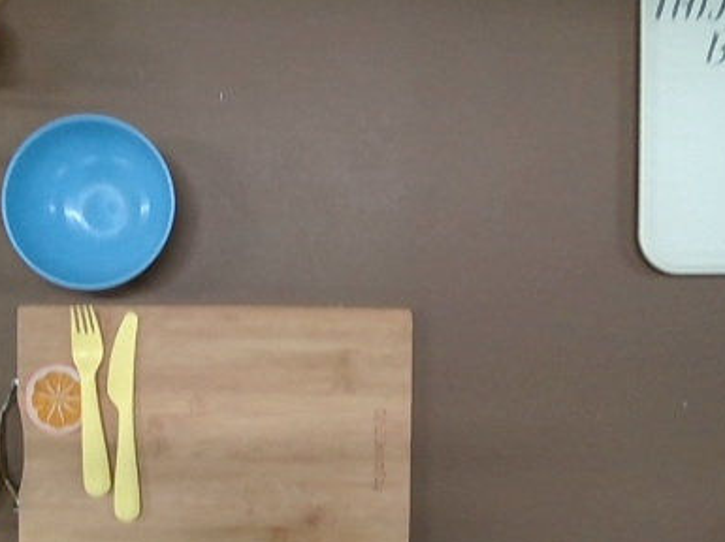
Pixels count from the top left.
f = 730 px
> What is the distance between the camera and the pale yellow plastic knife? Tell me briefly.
The pale yellow plastic knife is at a depth of 60.7 cm.
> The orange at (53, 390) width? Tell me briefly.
The orange at (53, 390) is approximately 4.6 cm in width.
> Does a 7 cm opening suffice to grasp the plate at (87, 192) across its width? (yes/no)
No.
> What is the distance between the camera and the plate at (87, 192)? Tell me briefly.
The plate at (87, 192) has a depth from the camera of 60.6 cm.
